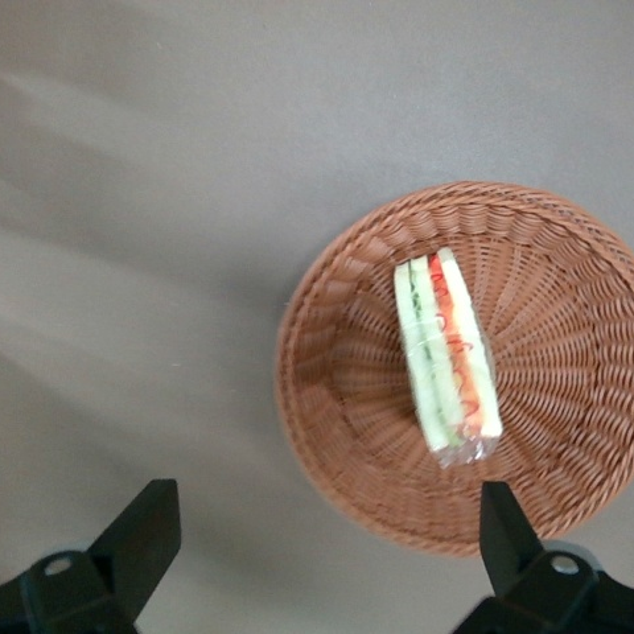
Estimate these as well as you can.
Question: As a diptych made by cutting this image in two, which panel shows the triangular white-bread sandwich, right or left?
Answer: Right.

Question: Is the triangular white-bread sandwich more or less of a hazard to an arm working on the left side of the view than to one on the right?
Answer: Less.

